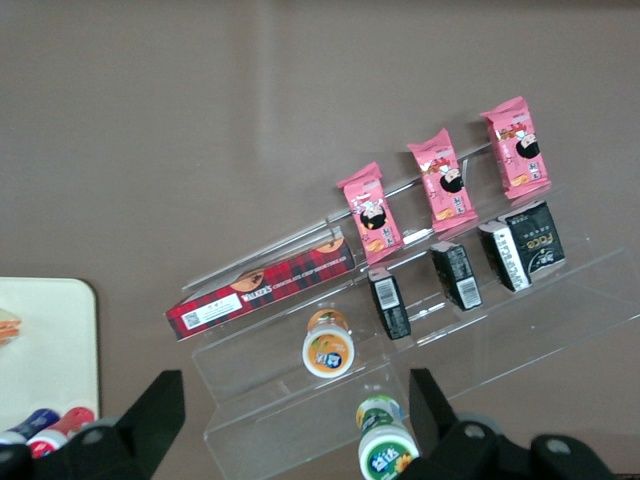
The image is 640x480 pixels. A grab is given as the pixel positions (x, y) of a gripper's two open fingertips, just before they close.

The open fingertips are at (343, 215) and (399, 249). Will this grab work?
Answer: No

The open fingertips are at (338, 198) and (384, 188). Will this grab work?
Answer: Yes

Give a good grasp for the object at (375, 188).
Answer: [[340, 211], [387, 183]]

